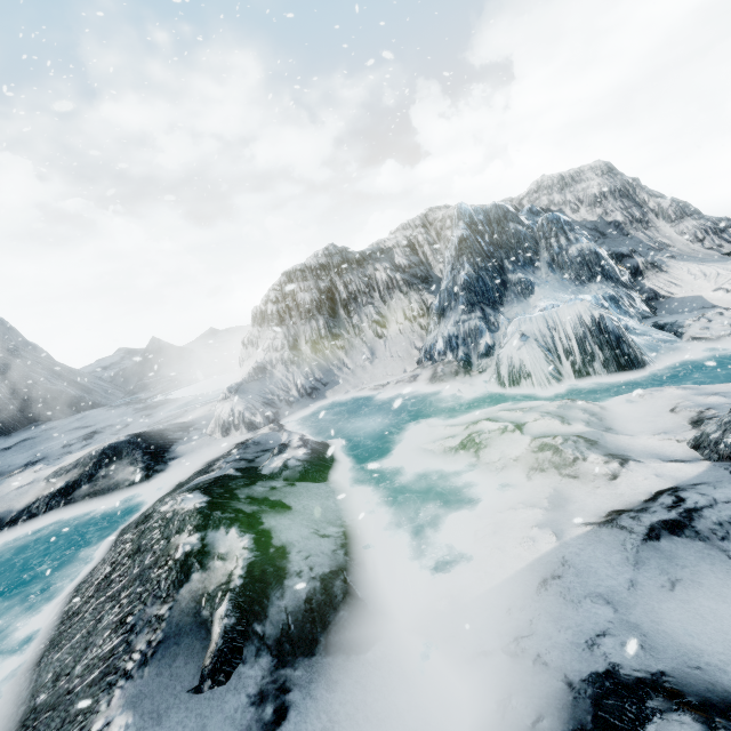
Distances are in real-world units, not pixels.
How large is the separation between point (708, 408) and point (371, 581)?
5169 mm

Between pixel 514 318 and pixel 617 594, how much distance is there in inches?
284

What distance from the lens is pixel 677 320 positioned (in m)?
8.87

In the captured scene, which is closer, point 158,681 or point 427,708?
point 427,708

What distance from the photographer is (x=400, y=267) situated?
1606 centimetres

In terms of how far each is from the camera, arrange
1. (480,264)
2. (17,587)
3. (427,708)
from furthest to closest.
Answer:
(480,264) → (17,587) → (427,708)

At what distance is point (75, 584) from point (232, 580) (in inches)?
135

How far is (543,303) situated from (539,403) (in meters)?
4.47

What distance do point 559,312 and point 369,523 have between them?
6.79 meters

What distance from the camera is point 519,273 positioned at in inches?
486

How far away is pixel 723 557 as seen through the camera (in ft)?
10.1

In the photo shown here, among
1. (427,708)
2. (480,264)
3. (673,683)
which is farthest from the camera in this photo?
(480,264)

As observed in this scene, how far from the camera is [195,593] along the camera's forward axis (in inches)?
150

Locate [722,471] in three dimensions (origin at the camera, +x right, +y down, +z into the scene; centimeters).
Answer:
(381, 113, 390)

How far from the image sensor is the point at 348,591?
384 cm

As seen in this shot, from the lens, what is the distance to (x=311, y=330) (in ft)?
45.8

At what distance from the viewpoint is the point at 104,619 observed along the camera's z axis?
3.95m

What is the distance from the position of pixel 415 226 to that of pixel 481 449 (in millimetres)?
14703

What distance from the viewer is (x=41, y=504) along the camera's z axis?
8.77m

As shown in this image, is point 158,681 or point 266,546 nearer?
point 158,681

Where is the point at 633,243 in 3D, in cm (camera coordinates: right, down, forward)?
(1010, -459, 1379)

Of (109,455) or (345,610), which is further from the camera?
(109,455)

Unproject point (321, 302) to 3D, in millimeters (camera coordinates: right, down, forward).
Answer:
(-1758, -2534, 14609)
